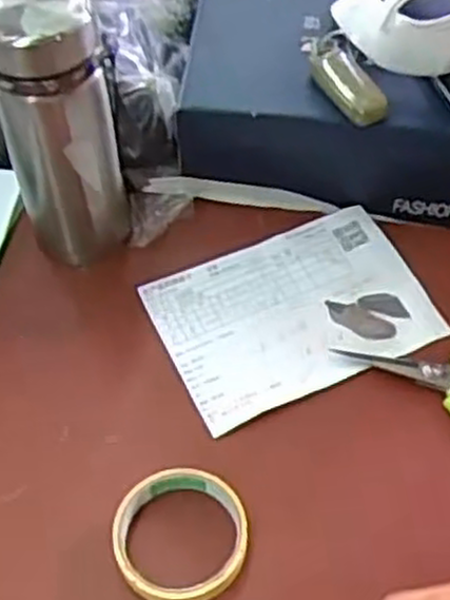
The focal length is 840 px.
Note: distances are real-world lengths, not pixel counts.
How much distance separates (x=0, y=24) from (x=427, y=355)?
38.2 centimetres

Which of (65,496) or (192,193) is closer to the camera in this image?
(65,496)

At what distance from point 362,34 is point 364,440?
0.327 metres

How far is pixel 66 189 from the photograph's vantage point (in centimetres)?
64.0

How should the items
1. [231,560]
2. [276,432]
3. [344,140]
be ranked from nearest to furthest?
[231,560], [276,432], [344,140]

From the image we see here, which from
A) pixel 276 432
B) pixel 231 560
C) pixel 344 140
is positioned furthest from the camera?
pixel 344 140

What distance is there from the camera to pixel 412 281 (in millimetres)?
686

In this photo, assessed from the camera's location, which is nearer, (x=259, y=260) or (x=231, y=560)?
(x=231, y=560)

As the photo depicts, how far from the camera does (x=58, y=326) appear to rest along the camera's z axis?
0.686m

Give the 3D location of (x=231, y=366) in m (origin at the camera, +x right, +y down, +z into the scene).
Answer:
(0.005, 0.051, 0.645)

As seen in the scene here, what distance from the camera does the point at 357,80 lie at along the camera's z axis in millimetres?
662

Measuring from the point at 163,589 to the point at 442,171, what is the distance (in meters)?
0.390

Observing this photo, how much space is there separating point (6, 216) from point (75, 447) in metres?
0.227

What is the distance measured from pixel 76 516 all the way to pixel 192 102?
32.6 cm

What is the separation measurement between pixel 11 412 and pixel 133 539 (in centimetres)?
13.6

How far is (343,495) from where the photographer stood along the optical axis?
57.6 cm

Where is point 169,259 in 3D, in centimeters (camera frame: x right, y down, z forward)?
(-4.6, -3.3, 70.6)

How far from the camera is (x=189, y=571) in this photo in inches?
21.55

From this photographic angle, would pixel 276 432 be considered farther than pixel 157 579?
Yes

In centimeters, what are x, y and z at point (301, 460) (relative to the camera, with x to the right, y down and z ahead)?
(5.4, 11.2, 58.9)

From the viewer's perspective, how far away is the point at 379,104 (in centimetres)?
64.9

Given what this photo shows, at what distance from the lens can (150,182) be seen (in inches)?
28.61

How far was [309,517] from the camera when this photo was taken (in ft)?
1.855
